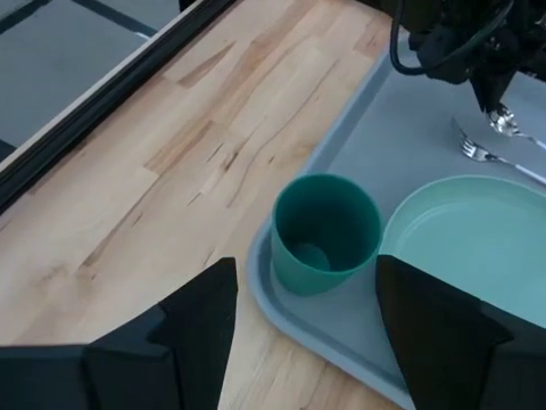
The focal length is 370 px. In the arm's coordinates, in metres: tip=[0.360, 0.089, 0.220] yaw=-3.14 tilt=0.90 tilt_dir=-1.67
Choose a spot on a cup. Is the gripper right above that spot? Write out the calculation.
Cup: at (325, 232)
Spot straight below the gripper: (251, 373)
Offset right in the picture ≈ 0.060 m
Offset up in the picture ≈ 0.114 m
Picture right, in the arm's axes = (cos(yaw), sin(yaw)) = (cos(-3.14), sin(-3.14)) = (-1.000, -0.002)
Picture up, in the arm's axes = (-sin(yaw), cos(yaw)) = (0.002, -1.000)
Move = offset right × picture right + offset up × picture up = 0.060 × (-1.000, -0.002) + 0.114 × (0.002, -1.000) = (-0.060, -0.114) m
Target = tip + move = (0.360, 0.089) + (-0.060, -0.114) = (0.300, -0.025) m
Length of the move = √((-0.060)² + (-0.114)²) = 0.129 m
Lined up (within 0.02 m)? 0.129 ≥ 0.02, so no
